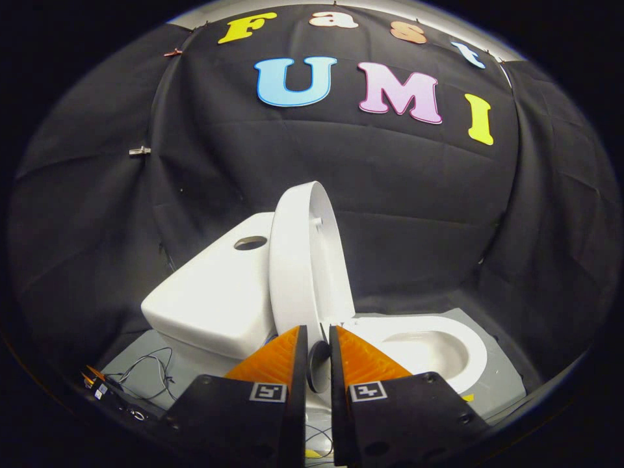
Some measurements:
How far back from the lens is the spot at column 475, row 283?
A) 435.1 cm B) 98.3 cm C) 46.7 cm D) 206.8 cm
B)
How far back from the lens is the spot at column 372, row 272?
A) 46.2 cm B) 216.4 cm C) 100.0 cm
C)
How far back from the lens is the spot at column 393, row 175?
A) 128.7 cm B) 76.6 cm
B)
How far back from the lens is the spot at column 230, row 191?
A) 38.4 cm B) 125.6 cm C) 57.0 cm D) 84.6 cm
D)
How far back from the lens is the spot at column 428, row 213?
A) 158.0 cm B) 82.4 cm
B)
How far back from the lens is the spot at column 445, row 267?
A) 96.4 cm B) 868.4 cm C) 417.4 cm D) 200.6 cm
A)
